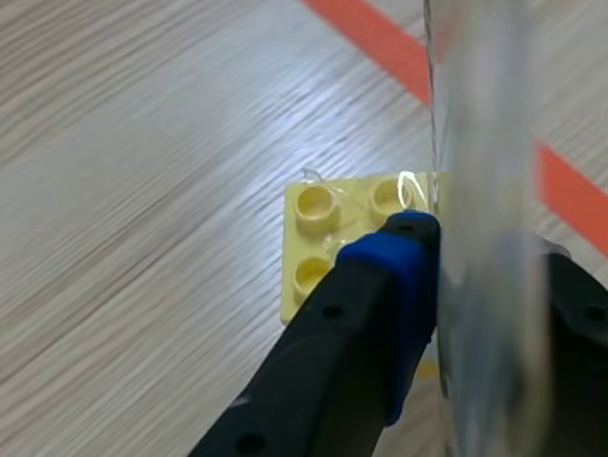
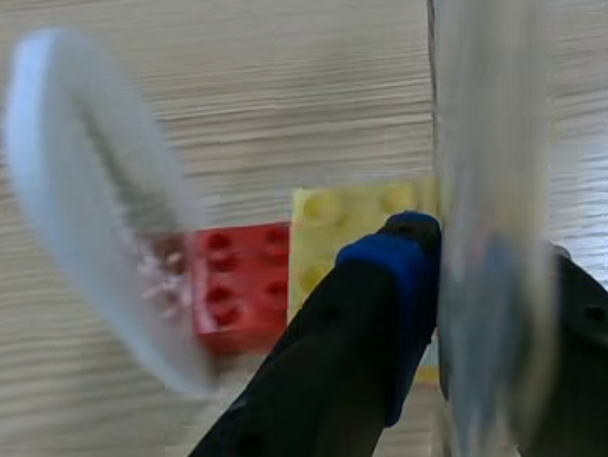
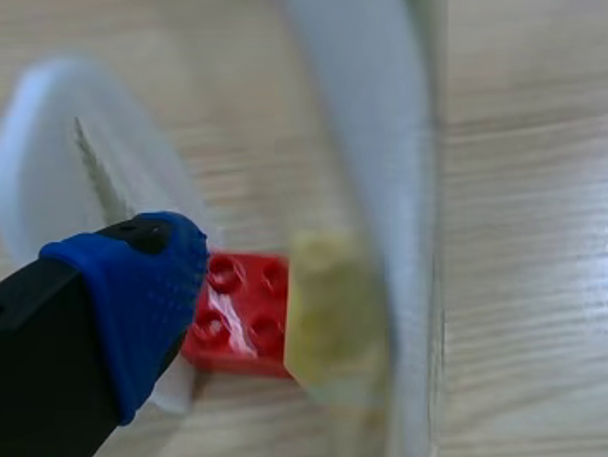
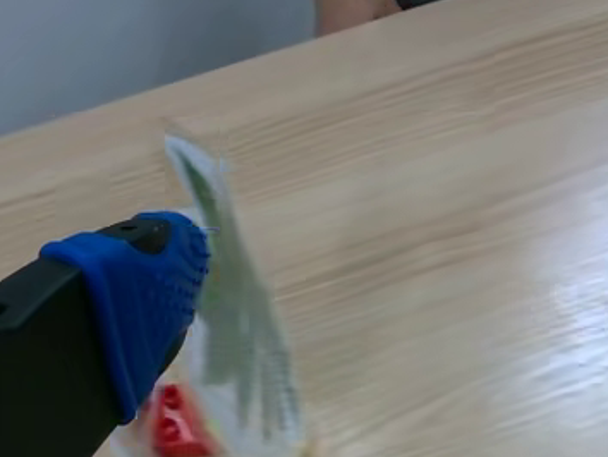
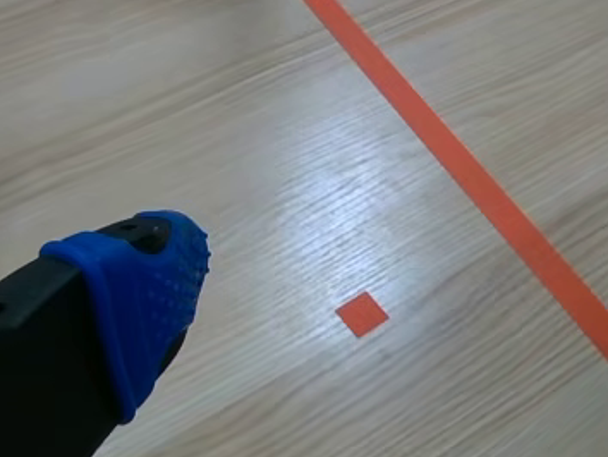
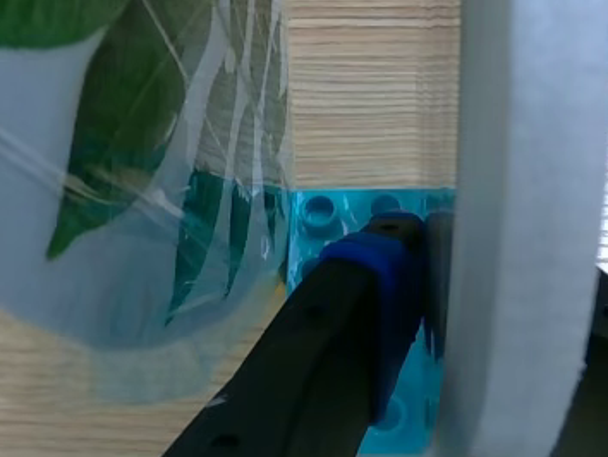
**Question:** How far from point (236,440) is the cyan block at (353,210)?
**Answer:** 113 mm

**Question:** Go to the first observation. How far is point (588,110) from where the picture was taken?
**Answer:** 247 mm

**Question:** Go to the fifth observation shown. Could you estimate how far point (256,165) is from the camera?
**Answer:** 392 mm

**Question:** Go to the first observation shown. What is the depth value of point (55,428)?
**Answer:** 214 mm

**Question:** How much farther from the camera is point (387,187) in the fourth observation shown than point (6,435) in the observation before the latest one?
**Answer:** 327 mm

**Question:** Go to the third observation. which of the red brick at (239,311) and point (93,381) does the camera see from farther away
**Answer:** The red brick at (239,311)

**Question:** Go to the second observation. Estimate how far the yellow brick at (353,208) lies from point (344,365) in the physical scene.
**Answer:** 88 mm

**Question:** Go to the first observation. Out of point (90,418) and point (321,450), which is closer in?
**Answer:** Point (321,450)

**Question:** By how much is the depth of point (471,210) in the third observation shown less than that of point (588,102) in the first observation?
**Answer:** 34 mm

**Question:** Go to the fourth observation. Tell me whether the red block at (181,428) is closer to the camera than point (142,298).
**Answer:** No

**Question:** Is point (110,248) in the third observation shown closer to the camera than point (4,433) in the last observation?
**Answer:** Yes

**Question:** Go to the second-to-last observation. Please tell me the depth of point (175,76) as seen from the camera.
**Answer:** 428 mm

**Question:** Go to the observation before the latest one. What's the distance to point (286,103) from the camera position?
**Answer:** 414 mm

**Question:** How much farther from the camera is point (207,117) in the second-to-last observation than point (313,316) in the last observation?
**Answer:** 302 mm

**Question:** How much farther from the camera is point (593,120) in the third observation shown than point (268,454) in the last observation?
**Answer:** 139 mm

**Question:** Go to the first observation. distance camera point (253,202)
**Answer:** 241 mm

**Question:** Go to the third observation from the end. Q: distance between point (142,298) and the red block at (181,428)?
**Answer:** 254 mm

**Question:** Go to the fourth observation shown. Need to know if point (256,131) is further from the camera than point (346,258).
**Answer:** Yes

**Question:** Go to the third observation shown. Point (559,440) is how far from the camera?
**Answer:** 180 mm

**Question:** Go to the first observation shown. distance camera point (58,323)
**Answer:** 228 mm

